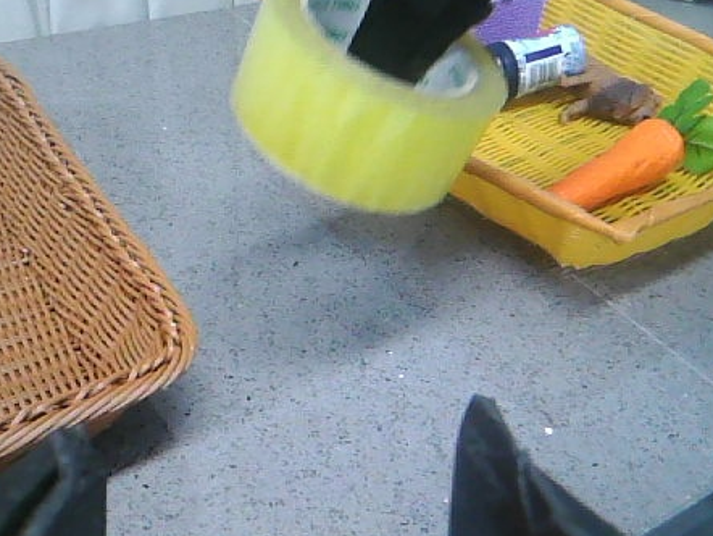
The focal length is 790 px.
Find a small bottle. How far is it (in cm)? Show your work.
Location: (533, 63)
Edges: (533, 38), (549, 85)
Span in the image = √((549 − 533)² + (85 − 38)²) = 50 px
True span ≈ 3.9 cm
Depth = focal length × true span ÷ span in the image = 790 × 3.9 ÷ 50 = 61.6 cm
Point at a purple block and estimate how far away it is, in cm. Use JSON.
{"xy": [515, 16], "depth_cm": 66.7}
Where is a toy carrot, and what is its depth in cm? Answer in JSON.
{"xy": [687, 138], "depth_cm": 57.0}
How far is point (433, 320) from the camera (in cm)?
46.7
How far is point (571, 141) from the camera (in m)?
0.619
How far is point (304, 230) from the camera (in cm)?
52.7
